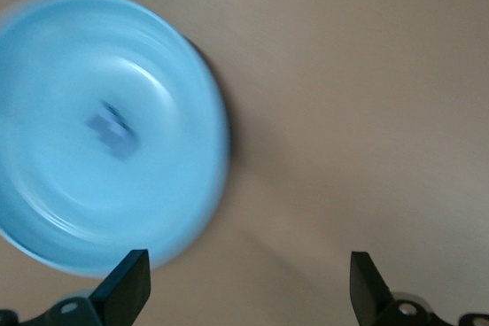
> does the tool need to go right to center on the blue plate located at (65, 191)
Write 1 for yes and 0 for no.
0
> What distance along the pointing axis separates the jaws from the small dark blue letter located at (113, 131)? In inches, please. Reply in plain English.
Approx. 3.8 inches.
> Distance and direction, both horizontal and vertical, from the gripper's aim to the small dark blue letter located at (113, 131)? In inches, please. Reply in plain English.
Roughly 4.2 inches to the left and 2.4 inches up.
